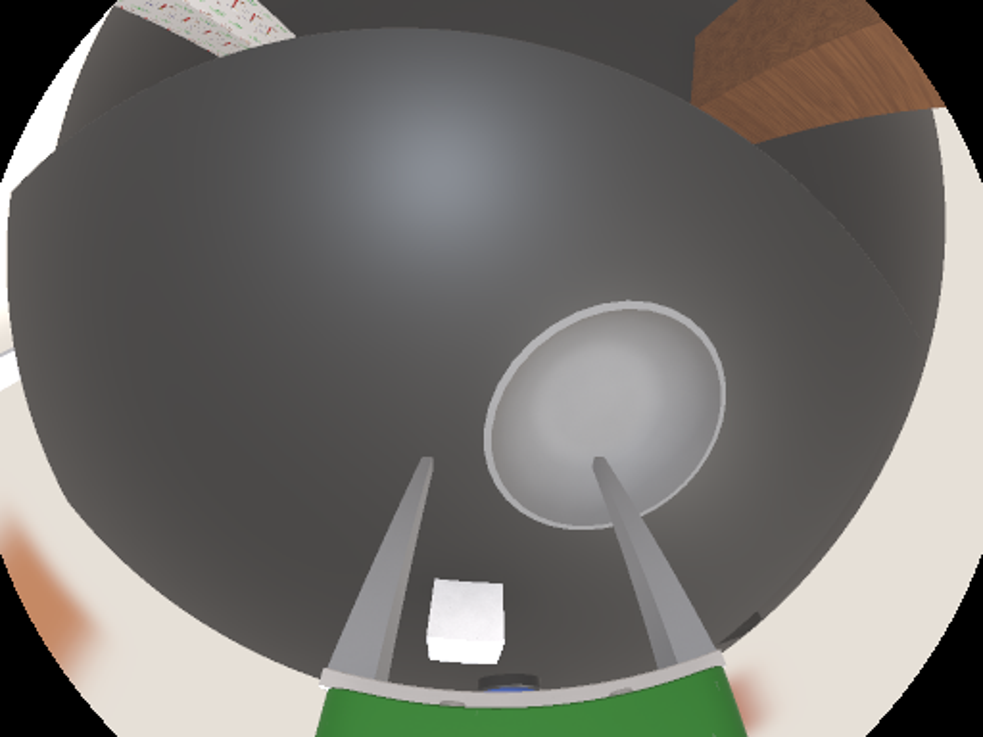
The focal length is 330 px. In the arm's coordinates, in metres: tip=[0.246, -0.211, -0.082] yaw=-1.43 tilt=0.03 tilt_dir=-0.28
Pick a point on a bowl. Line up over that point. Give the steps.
Bowl: at (607, 407)
Going straight down, the gripper lands at: (513, 455)
Offset right in the picture ≈ 0.048 m
Offset up in the picture ≈ 0.016 m
Picture right, in the arm's axes = (cos(yaw), sin(yaw)) = (cos(-1.43), sin(-1.43)) = (0.140, -0.990)
Picture up, in the arm's axes = (-sin(yaw), cos(yaw)) = (0.990, 0.140)
Move = offset right · picture right + offset up · picture up = 0.048 · (0.140, -0.990) + 0.016 · (0.990, 0.140) = (0.023, -0.045) m
New position = tip + move = (0.246, -0.211) + (0.023, -0.045) = (0.269, -0.256) m
Distance to move = √(0.023² + (-0.045)²) = 0.051 m
Already lined up (within 0.02 m)? 0.051 ≥ 0.02, so no
